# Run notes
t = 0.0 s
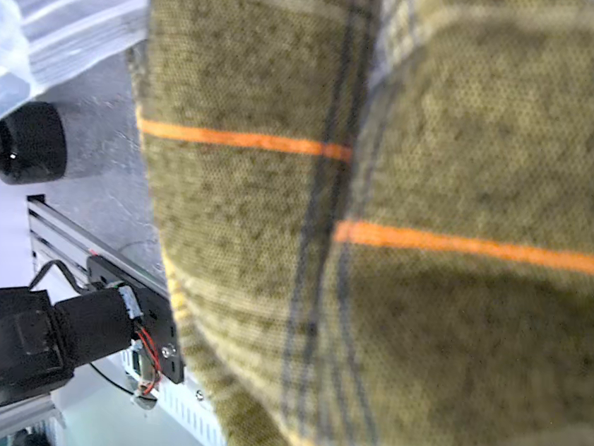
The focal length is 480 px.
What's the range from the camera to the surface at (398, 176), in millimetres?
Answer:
57 mm.
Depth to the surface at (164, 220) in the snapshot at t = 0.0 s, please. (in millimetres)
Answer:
78 mm.
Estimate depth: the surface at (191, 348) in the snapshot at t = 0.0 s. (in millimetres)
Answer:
91 mm.
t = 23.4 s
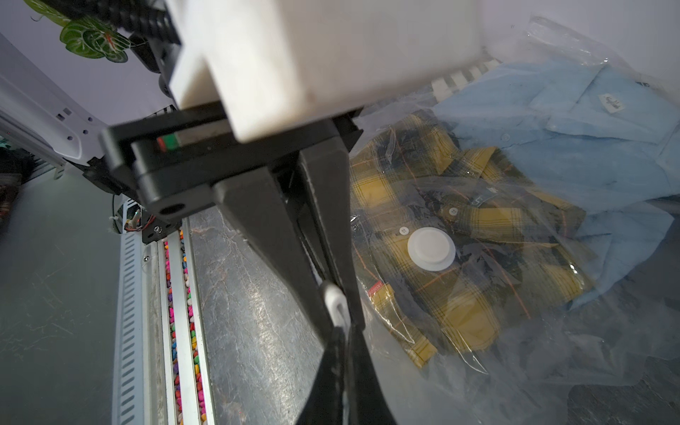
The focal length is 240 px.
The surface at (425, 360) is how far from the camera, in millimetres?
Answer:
267 mm.
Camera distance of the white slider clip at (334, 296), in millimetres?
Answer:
102 mm.
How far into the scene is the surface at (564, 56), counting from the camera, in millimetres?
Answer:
406 mm.
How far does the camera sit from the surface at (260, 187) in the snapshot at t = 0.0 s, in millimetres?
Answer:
69 mm.
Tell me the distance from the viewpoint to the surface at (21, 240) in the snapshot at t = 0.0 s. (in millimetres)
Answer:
798 mm.
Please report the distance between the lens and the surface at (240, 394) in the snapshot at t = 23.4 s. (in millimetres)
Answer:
299 mm.
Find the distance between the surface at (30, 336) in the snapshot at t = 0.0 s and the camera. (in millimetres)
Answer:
472 mm.
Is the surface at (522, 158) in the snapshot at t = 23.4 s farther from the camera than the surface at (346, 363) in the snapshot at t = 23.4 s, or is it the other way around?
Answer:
The surface at (522, 158) in the snapshot at t = 23.4 s.
